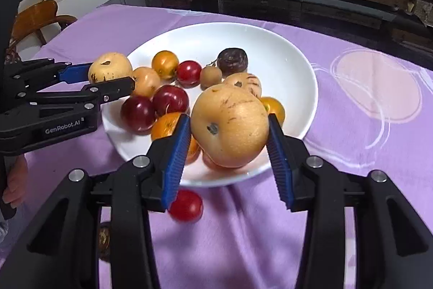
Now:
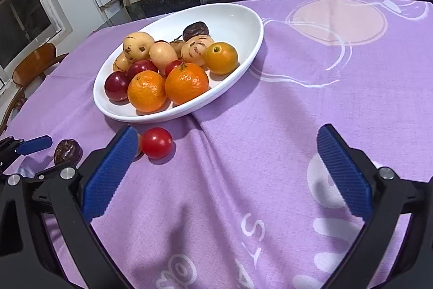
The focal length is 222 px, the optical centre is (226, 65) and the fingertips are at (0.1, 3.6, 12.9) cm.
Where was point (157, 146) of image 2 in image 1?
[187, 210]
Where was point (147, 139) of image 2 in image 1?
[178, 202]
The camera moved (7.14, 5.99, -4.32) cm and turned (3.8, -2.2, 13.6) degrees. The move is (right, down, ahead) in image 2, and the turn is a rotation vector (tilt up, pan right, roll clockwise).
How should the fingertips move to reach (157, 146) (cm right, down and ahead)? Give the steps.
Same point in image 1: (187, 210)
Lens distortion: too large to triangulate
Depth by eye ~ 18.9 cm
Right of the camera ~ -6.4 cm
Down from the camera ~ 7.4 cm
Offset = (right, down, depth) - fingertips = (-6.4, 7.4, 18.9) - (0.1, 3.6, 12.9) = (-6.5, 3.8, 6.0) cm
Between the fingers? no
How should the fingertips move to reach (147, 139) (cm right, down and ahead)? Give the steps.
Same point in image 1: (178, 202)
Lens distortion: too large to triangulate
Depth by eye ~ 19.2 cm
Right of the camera ~ -7.6 cm
Down from the camera ~ 7.0 cm
Offset = (right, down, depth) - fingertips = (-7.6, 7.0, 19.2) - (0.1, 3.6, 12.9) = (-7.7, 3.4, 6.3) cm
Between the fingers? no
